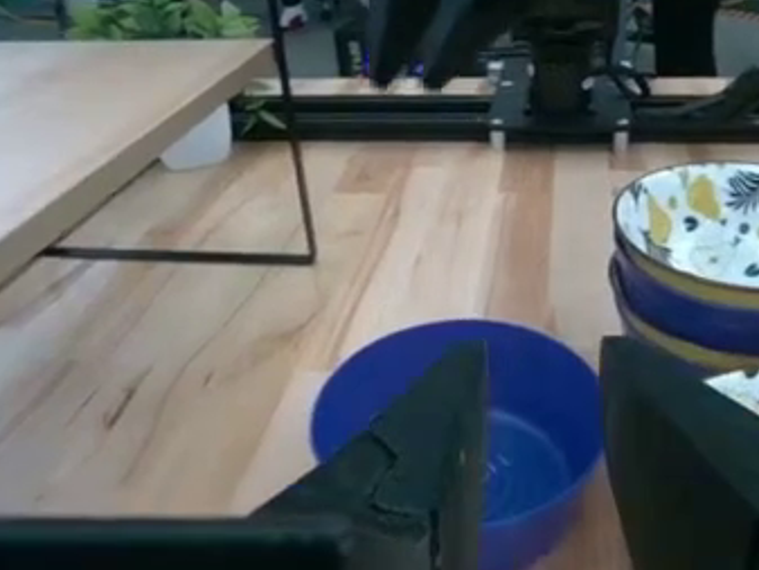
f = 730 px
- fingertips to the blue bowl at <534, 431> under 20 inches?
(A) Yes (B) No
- (A) Yes
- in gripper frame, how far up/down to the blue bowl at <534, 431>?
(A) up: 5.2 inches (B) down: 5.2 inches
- (B) down: 5.2 inches
